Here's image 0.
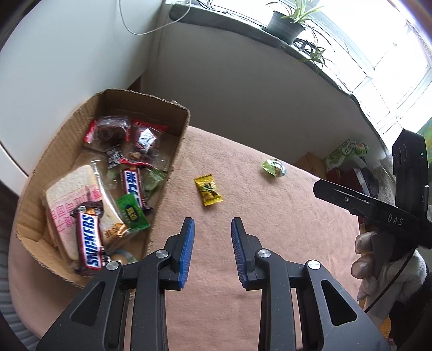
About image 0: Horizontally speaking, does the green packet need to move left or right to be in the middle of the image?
right
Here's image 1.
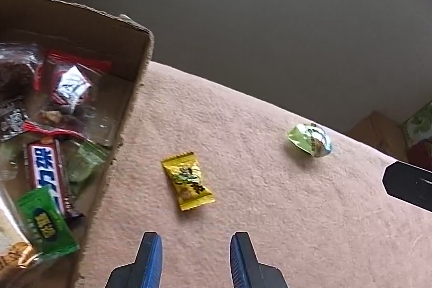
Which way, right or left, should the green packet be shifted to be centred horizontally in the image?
right
